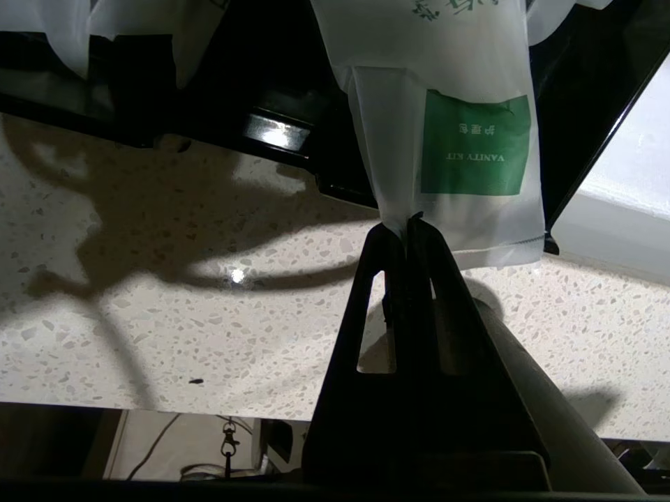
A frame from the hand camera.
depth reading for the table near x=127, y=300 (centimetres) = 19.6
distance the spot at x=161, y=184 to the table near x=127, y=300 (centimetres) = 5.7
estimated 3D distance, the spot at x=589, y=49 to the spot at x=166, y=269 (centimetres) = 17.7
